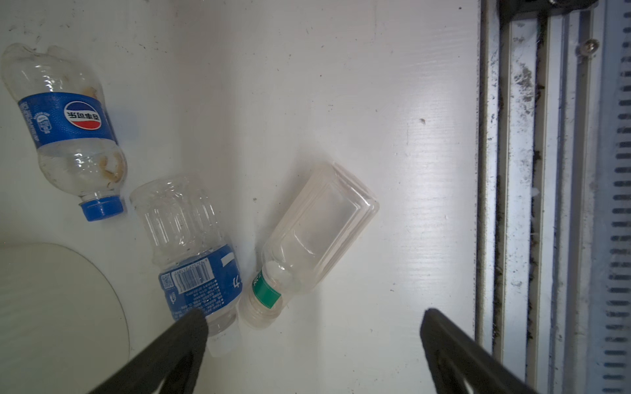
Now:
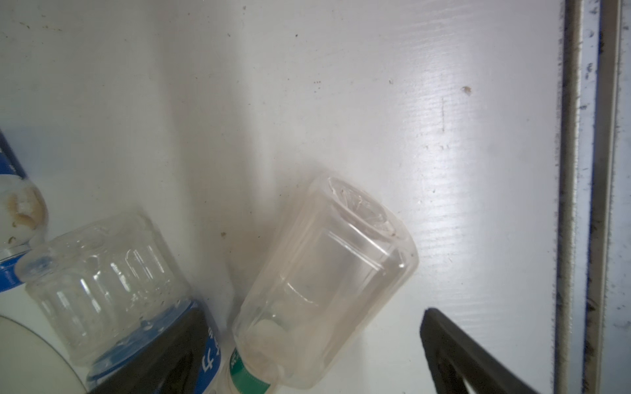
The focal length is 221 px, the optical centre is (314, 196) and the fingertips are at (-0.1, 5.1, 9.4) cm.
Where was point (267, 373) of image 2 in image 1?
[280, 285]
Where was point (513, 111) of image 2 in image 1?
[450, 137]
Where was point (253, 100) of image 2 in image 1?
[288, 112]
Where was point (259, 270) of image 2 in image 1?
[280, 219]
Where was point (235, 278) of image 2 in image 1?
[258, 232]
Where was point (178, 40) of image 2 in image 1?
[244, 68]
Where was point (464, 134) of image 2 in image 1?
[419, 147]
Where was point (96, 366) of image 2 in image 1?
[168, 266]
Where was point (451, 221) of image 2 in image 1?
[410, 203]
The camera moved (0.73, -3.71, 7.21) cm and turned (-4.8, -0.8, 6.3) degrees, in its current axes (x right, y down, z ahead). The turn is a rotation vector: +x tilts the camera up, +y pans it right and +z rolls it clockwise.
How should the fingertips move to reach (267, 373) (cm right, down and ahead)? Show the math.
Same point in image 1: (280, 285)
Lens distortion: small
Corrected for the turn = (280, 285) rotated by (4.8, 0.8, -6.3) degrees = (293, 267)
Shift in y = 267 - 373 = -106 px
Pixels from centre = 267 - 196 = 71 px
Depth = (focal length * move down - pixels from centre * move ahead) / shift = (221 * (-3.71) - 71 * 7.21) / (-106) = (-819.91 - 511.91) / (-106) = -1331.82 / (-106) = 12.6 cm
Right of the camera: about -2.7 cm
Down from the camera: about 9.5 cm
Offset = (right, down, depth) - fingertips = (-2.7, 9.5, 12.6) - (-0.1, 5.1, 9.4) = (-2.6, 4.4, 3.2) cm
Between the fingers? no
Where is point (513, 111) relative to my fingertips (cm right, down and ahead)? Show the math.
Same point in image 1: (450, 137)
Lens distortion: small
Corrected for the turn = (450, 137) rotated by (4.8, 0.8, -6.3) degrees = (450, 101)
Shift in x = 450 - 513 = -63 px
Pixels from centre = 450 - 314 = 136 px
Depth = (focal length * move right - pixels from centre * move ahead) / shift = (221 * 0.73 - 136 * 7.21) / (-63) = (161.33 - 980.56) / (-63) = -819.23 / (-63) = 13.0 cm
Right of the camera: about 11.8 cm
Down from the camera: about -4.7 cm
Offset = (right, down, depth) - fingertips = (11.8, -4.7, 13.0) - (-0.1, 5.1, 9.4) = (11.9, -9.8, 3.6) cm
Between the fingers? no
